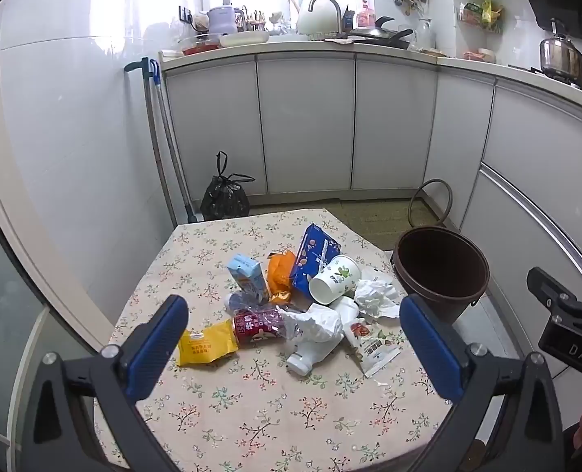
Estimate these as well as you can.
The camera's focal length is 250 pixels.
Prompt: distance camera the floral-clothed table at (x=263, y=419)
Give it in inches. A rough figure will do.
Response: 12 inches.

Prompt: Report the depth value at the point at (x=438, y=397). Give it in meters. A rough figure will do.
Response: 0.29 meters.

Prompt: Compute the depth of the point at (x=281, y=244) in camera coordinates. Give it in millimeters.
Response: 617 millimeters.

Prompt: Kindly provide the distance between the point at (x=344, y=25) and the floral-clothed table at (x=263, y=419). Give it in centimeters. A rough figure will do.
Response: 170 centimeters.

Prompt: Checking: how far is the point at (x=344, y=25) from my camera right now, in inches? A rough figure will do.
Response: 41 inches.

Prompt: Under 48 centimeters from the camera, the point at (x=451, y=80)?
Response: No.

